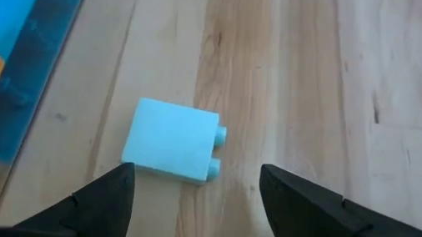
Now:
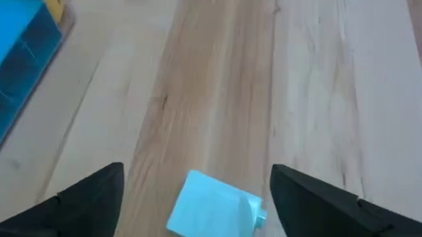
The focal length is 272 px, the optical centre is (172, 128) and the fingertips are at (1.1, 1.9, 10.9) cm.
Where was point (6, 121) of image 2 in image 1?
[44, 68]
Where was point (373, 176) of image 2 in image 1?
out of view
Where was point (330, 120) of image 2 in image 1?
[409, 49]
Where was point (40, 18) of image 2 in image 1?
out of view
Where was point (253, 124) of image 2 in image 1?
[322, 58]
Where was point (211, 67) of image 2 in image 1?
out of view
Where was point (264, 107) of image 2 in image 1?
[332, 40]
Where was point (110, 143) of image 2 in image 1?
[166, 83]
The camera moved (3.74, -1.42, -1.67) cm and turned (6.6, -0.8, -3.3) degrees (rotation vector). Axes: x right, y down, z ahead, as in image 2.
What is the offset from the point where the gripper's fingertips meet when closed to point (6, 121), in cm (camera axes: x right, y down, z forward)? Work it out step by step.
Match in image 1: (44, 68)
Lens distortion: small
Without the rotation = (44, 68) rotated by (-6.6, 0.8, 3.3) degrees = (54, 94)
Parallax in x = 54 − 6 = 48 px
Pixels from centre = 54 − 172 = -118 px
Depth = (focal length × move right − pixels from centre × move ahead) ÷ parallax = (272 × 3.74 − (-118) × (-1.67)) ÷ 48 = (1017.28 − 197.06) ÷ 48 = 820.22 ÷ 48 = 17.1 cm
Right of the camera ≈ -10.6 cm
Down from the camera ≈ -0.5 cm
From the fingertips = (right, down, depth) − fingertips = (-10.6, -0.5, 17.1) − (1.1, 1.9, 10.9) = (-11.7, -2.4, 6.2) cm
Between the fingers? no
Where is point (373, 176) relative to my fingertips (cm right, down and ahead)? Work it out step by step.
Match in image 1: out of view, so can't triangulate
Depth by eye ≈ 15.3 cm
Right of the camera = (x − centre x) × depth ÷ focal length = (373 − 172) × 15.3 ÷ 272 = 11.3 cm
Down from the camera = (y − centre y) × depth ÷ focal length = (176 − 128) × 15.3 ÷ 272 = 2.7 cm
From the fingertips = (right, down, depth) − fingertips = (11.3, 2.7, 15.3) − (1.1, 1.9, 10.9) = (10.2, 0.8, 4.4) cm
Between the fingers? no
